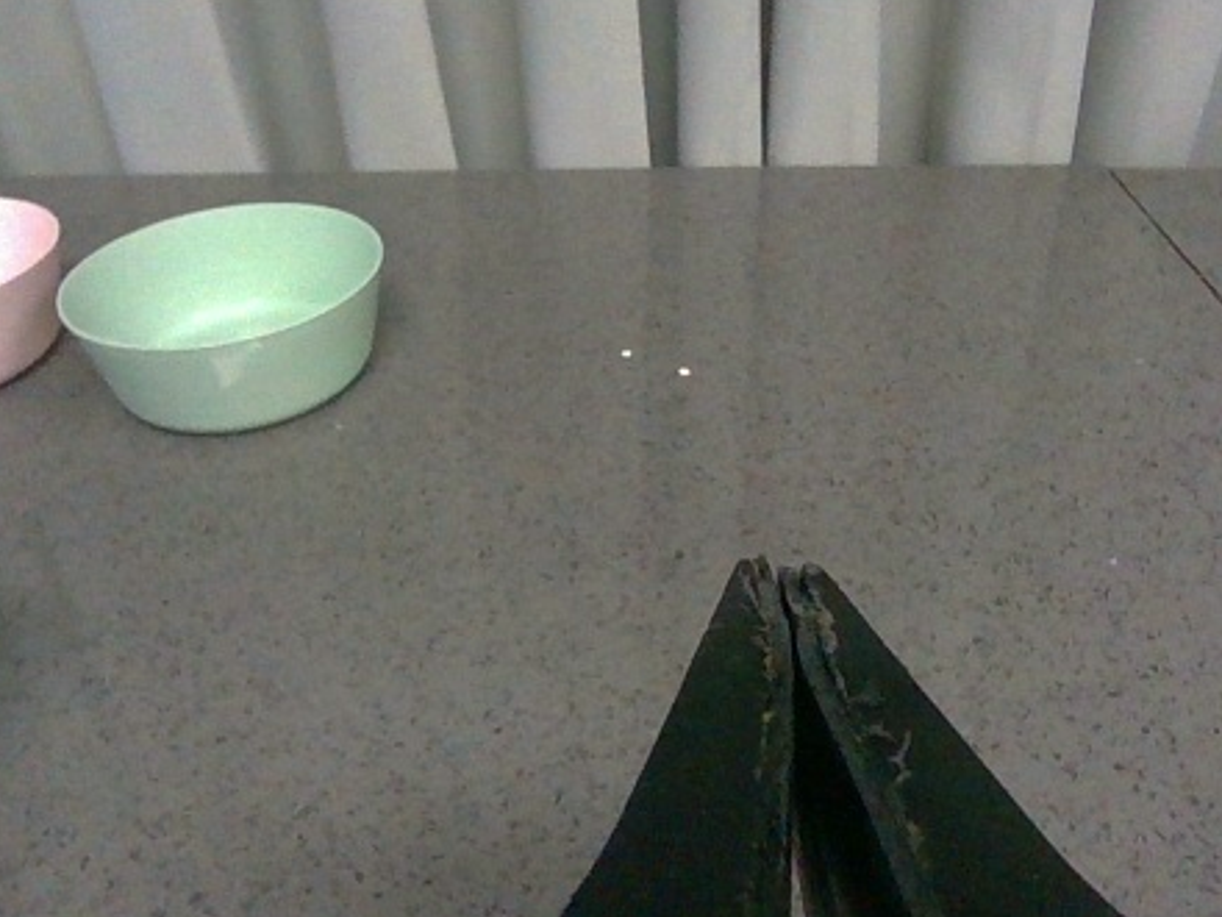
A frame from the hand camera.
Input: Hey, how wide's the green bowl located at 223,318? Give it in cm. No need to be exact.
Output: Looks like 10 centimetres.
